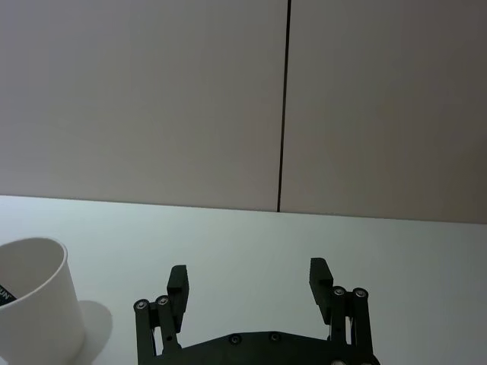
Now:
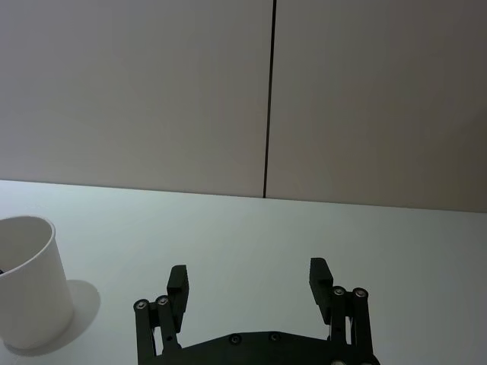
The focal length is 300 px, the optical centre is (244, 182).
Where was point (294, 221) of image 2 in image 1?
[310, 236]
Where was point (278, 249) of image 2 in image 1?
[295, 265]
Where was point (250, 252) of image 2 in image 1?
[266, 269]
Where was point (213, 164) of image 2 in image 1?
[226, 178]
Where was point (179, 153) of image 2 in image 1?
[191, 167]
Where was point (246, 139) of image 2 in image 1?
[260, 152]
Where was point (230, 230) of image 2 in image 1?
[245, 246]
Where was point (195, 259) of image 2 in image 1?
[210, 277]
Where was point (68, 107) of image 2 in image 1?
[79, 122]
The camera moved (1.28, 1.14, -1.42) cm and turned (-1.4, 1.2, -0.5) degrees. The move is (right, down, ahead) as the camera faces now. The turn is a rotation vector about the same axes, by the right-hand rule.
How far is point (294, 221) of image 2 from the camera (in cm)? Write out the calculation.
Same point in image 1: (310, 236)
Lens distortion: small
Without the rotation = (310, 236) rotated by (1.4, -1.2, 0.5) degrees = (303, 229)
Disparity in x = 303 - 294 = 9 px, too small to triangulate
Estimated depth ≈ 53.4 cm
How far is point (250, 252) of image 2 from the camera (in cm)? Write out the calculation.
Same point in image 1: (266, 269)
Lens distortion: small
Without the rotation = (266, 269) rotated by (1.4, -1.2, 0.5) degrees = (259, 261)
Disparity in x = 259 - 250 = 9 px, too small to triangulate
Estimated depth ≈ 47.9 cm
